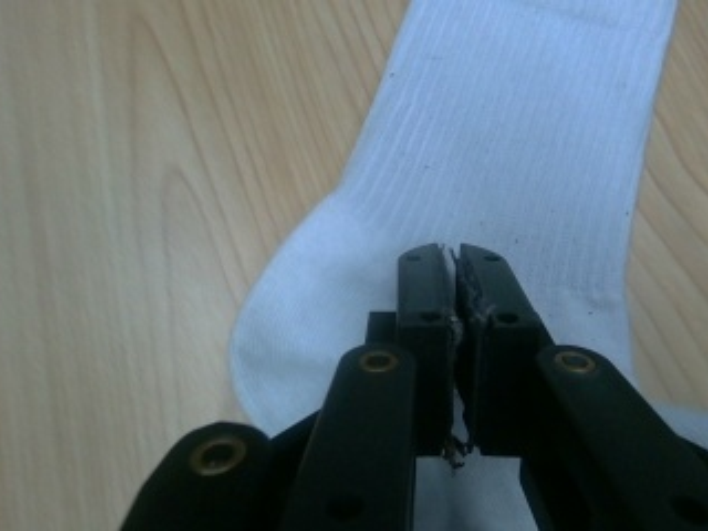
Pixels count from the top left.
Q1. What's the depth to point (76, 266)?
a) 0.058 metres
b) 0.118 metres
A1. b) 0.118 metres

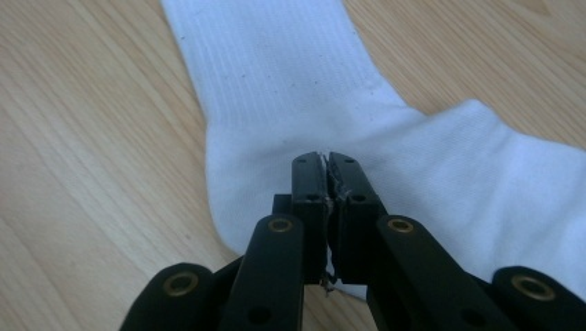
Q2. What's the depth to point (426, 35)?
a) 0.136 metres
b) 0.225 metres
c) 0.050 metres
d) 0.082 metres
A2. a) 0.136 metres

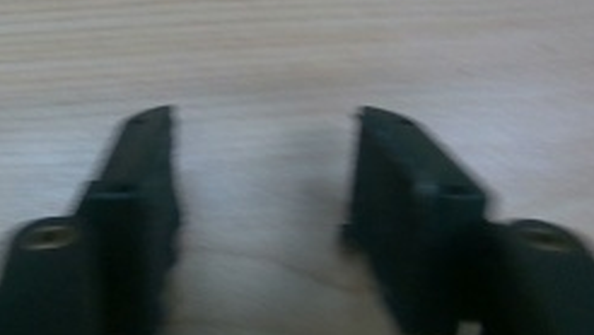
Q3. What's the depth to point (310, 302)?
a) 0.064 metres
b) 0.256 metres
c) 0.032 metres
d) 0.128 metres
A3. d) 0.128 metres

